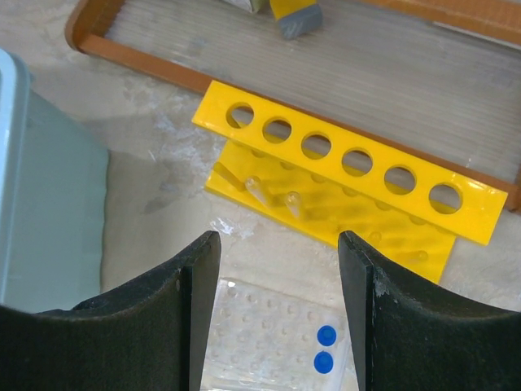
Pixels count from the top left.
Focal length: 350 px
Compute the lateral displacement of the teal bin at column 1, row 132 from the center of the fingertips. left 18.4 cm
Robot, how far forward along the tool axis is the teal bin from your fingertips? 9.7 cm
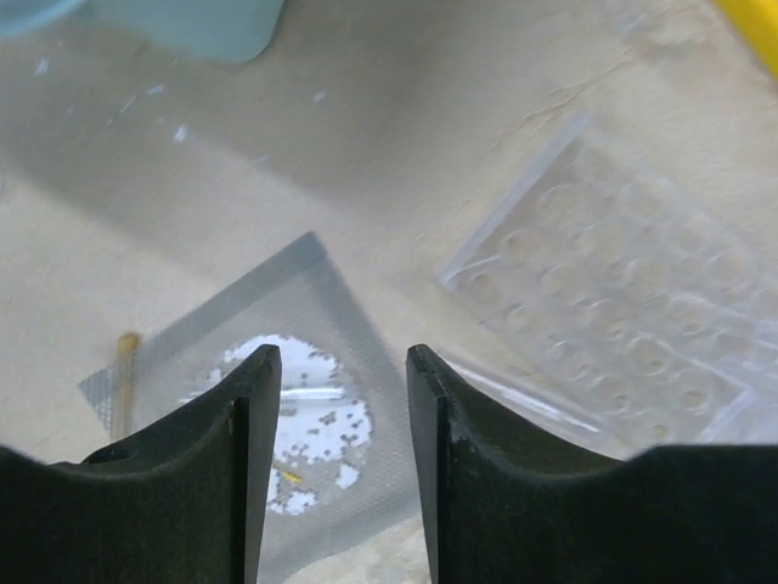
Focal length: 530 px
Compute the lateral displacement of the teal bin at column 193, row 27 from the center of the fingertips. left 5.7 cm
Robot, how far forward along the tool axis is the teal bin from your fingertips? 12.3 cm
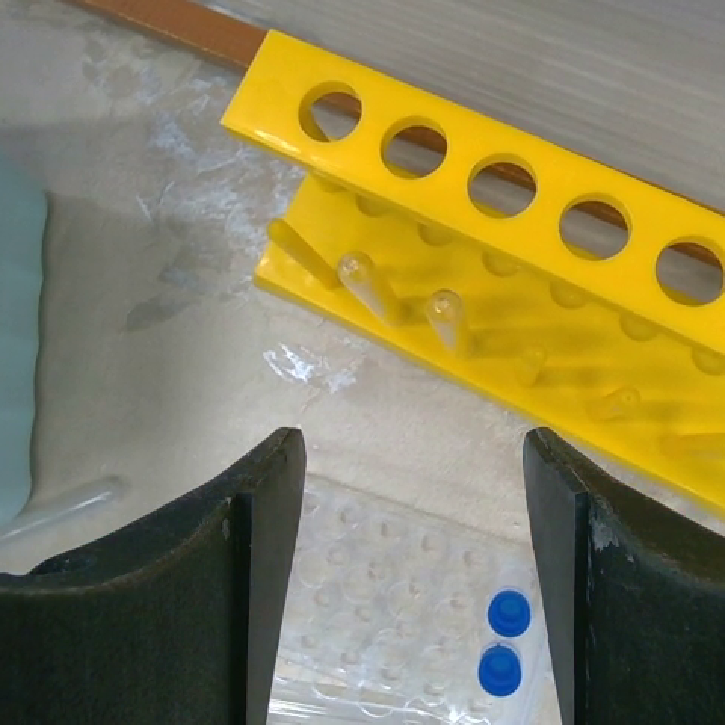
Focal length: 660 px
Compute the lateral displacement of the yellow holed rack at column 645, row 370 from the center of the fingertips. right 9.4 cm
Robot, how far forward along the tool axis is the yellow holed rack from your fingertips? 8.5 cm
